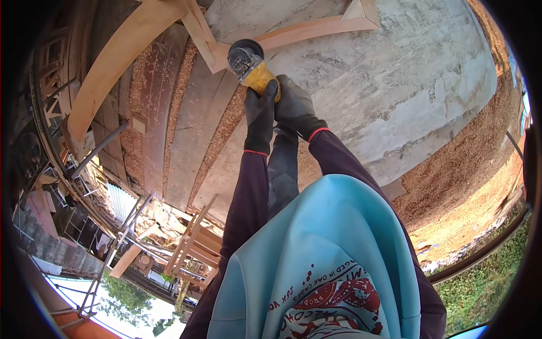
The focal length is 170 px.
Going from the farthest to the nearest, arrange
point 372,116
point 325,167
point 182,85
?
point 182,85
point 372,116
point 325,167

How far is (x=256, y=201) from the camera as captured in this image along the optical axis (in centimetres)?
33.5

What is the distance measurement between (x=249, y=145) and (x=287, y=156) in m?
0.355

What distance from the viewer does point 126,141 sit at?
48.94 inches

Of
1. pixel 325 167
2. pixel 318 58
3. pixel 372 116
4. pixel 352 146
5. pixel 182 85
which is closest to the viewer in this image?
pixel 325 167

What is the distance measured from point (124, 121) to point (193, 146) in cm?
78.5

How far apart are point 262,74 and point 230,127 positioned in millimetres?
767

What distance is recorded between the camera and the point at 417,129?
1.382 feet

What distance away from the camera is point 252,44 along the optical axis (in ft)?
1.147

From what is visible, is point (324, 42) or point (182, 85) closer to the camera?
point (324, 42)

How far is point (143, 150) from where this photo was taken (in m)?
1.372

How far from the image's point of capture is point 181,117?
104.6cm

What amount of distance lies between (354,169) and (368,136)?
29.3cm

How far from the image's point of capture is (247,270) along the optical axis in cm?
14.7

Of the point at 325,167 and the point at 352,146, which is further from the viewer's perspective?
the point at 352,146

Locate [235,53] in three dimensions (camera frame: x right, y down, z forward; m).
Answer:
(-0.083, -0.255, 0.325)

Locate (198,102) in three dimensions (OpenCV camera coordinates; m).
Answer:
(-0.459, -0.401, 0.955)

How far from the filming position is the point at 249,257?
0.162 meters

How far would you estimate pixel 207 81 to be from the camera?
2.809 feet

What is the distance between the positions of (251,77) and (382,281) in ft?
1.338

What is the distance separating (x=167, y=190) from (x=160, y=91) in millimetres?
1203

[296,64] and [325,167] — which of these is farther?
[296,64]

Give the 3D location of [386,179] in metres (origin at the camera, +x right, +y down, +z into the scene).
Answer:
(0.464, 0.049, 0.592)
